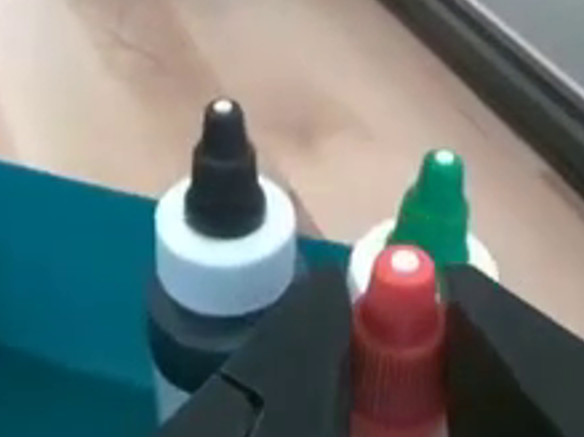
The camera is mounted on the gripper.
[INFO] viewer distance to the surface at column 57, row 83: 0.36 meters
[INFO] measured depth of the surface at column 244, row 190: 0.15 meters
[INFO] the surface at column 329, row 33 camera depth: 0.39 meters
